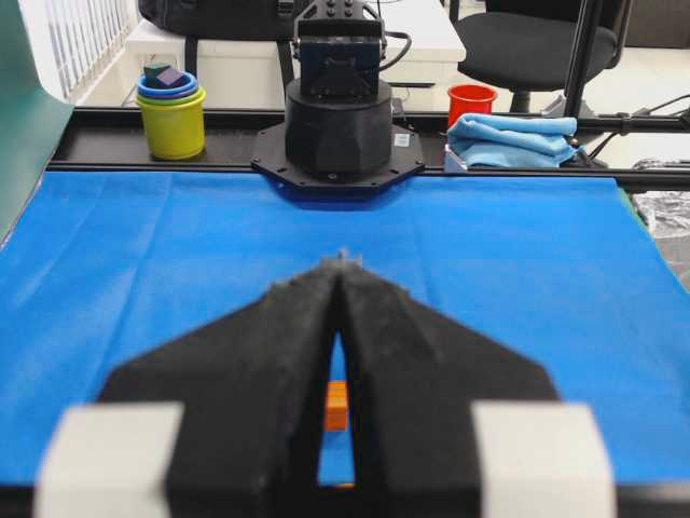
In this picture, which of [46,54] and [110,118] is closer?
[110,118]

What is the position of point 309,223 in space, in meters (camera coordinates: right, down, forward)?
(-0.022, -0.030, 0.669)

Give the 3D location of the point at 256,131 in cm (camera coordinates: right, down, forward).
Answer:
(-9.8, -15.8, 87.9)

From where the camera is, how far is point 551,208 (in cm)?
70.5

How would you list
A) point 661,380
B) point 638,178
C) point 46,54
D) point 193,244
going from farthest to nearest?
1. point 46,54
2. point 638,178
3. point 193,244
4. point 661,380

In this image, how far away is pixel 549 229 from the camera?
66.9 cm

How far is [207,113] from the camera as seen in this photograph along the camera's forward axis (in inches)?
34.72

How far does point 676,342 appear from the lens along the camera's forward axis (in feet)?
1.717

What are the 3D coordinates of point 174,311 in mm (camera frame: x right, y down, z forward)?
(-126, 45, 546)

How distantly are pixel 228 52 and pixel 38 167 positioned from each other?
1.967 ft

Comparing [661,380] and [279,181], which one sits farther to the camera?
[279,181]

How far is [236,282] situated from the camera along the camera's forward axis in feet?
1.911

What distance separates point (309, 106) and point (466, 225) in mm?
195

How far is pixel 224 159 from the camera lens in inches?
31.58

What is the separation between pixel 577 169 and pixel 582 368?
0.348m

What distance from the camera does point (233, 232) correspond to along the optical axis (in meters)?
0.652

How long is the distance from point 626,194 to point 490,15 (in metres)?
1.469

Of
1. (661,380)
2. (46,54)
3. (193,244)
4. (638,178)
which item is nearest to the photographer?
(661,380)

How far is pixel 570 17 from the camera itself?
2.021 metres

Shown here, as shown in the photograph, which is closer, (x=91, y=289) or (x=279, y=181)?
(x=91, y=289)

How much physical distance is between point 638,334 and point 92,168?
1.895ft

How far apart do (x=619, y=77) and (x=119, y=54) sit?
1861 millimetres

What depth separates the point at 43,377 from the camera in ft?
1.570
